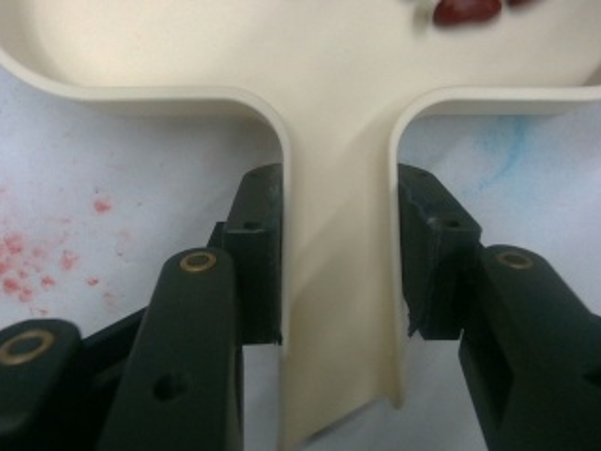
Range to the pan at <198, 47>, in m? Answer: It's roughly 0.109 metres from the lens.
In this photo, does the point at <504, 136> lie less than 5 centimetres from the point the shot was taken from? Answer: No.
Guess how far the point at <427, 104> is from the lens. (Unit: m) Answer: Roughly 0.089 metres.
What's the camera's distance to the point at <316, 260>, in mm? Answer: The point at <316, 260> sits about 101 millimetres away.
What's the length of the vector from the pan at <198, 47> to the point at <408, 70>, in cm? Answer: Estimated: 5.6 centimetres.
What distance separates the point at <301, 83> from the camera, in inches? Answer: The camera is 4.2 inches from the point at <301, 83>.
